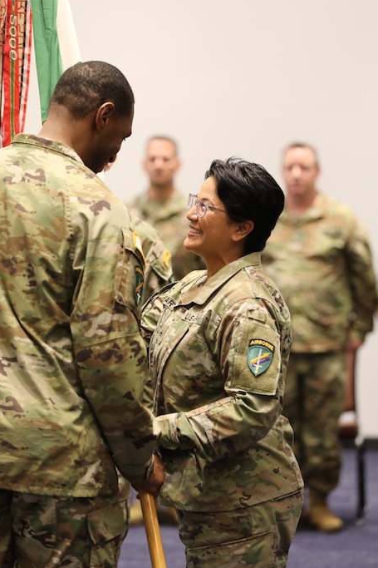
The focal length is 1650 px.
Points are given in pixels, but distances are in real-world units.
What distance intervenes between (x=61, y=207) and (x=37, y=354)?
298 mm

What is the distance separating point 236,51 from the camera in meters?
11.2

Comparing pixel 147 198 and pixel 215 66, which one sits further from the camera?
pixel 215 66

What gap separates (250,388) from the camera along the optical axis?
373cm

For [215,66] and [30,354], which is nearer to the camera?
[30,354]

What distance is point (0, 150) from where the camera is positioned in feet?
11.4

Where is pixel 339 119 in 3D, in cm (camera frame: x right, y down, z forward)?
(103, -112, 1125)

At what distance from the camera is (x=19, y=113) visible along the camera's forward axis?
4528mm

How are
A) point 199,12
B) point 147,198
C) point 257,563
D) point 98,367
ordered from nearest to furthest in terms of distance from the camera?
point 98,367, point 257,563, point 147,198, point 199,12

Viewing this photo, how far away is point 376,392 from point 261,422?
7.68 m

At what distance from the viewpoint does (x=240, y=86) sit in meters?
11.3

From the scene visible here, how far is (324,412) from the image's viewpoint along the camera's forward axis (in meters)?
8.19

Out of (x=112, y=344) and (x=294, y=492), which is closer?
(x=112, y=344)

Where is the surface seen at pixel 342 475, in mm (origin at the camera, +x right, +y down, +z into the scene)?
(969, 1205, 10411)

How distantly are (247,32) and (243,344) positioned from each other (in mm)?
7646

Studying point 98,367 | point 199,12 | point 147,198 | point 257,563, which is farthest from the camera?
point 199,12

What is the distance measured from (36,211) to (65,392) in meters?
0.37

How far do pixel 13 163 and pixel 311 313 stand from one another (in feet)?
16.0

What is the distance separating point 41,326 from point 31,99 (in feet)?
8.19

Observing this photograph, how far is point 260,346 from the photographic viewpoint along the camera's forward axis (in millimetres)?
3746

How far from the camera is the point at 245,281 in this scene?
395 centimetres

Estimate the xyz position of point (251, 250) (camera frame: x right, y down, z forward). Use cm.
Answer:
(16, -8, 414)

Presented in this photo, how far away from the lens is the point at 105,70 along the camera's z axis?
3.51m
